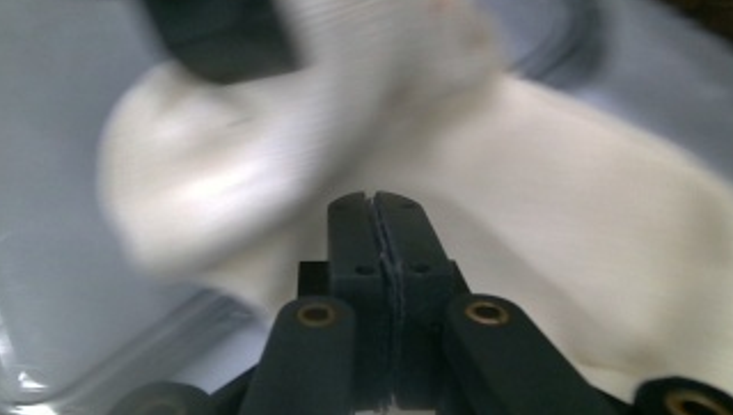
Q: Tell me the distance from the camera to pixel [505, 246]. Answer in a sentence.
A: Seen from the camera, pixel [505, 246] lies at a depth of 10.0 centimetres.
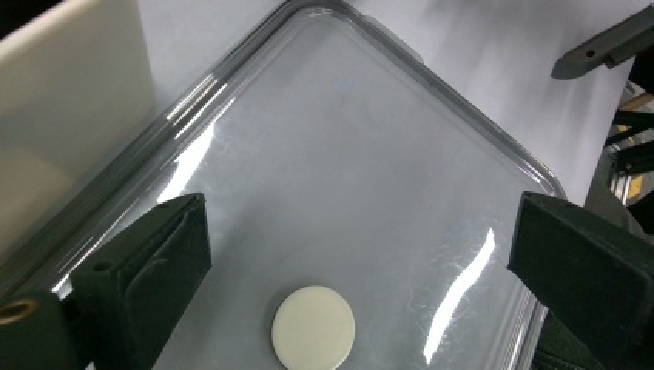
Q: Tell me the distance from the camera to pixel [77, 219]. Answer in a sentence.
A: Seen from the camera, pixel [77, 219] lies at a depth of 12.4 centimetres.
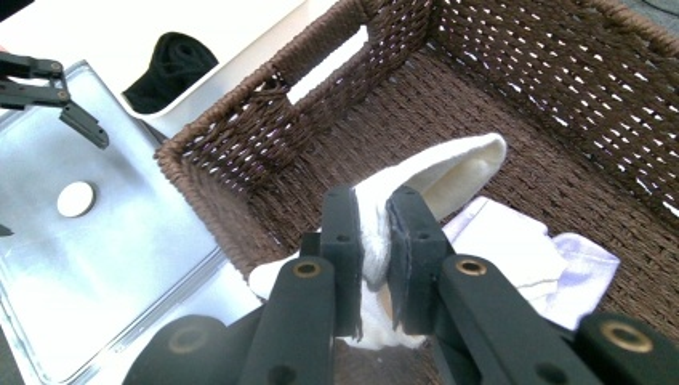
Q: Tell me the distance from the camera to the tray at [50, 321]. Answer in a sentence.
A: Seen from the camera, the tray at [50, 321] lies at a depth of 30.1 centimetres.
